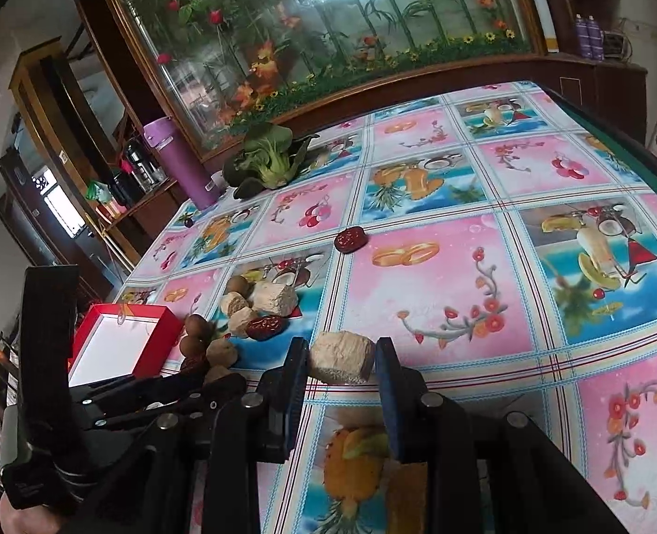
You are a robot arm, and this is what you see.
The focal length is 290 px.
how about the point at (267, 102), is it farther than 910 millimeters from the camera Yes
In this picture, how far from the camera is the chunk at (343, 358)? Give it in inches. 4.3 inches
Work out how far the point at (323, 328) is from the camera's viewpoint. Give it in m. 0.203 meters
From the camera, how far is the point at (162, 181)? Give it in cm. 148.3 centimeters
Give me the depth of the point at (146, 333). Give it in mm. 296 millimeters
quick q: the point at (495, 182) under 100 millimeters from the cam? No
